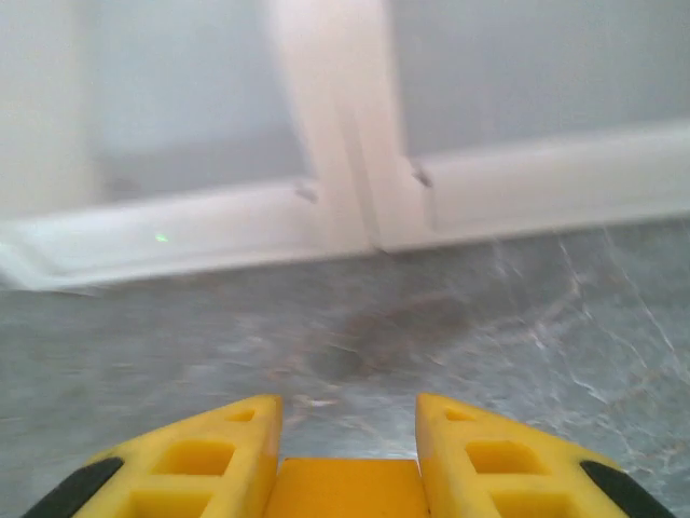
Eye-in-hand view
> Let me know the depth of point (374, 203).
A: 3.9 cm B: 6.6 cm C: 11.1 cm D: 18.6 cm
C
> Is the distance from the camera to point (405, 232) smaller than the distance from the camera to point (191, 100)?
A: No B: Yes
B
> From the camera, how far is point (78, 57)?
A: 10.2 cm B: 17.1 cm C: 6.0 cm
B
> point (664, 84) vs point (306, 111), which is further away
A: point (664, 84) B: point (306, 111)
A
